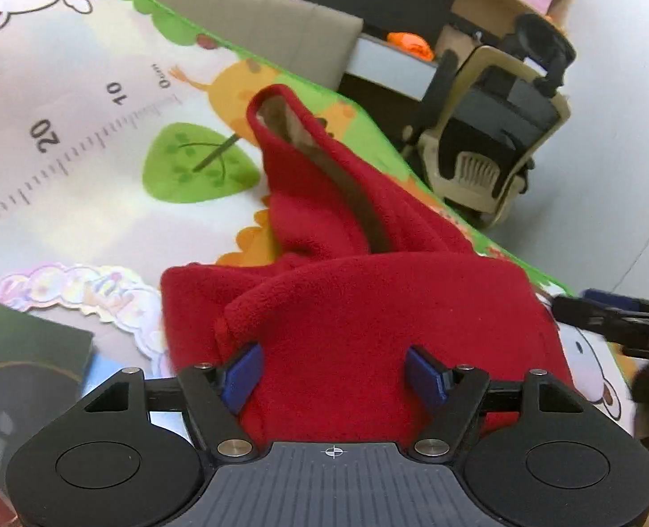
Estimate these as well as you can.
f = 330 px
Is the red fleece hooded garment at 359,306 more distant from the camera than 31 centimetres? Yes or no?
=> No.
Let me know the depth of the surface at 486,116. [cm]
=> 87.0 centimetres.
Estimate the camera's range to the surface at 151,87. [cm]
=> 32.5 centimetres.
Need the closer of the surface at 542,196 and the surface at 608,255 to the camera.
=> The surface at 608,255.
